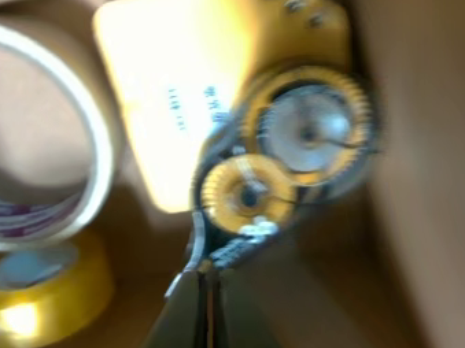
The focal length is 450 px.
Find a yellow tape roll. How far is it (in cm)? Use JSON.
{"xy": [37, 293], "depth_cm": 15.8}
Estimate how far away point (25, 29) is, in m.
0.144
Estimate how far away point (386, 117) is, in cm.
13.8
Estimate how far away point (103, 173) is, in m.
0.157
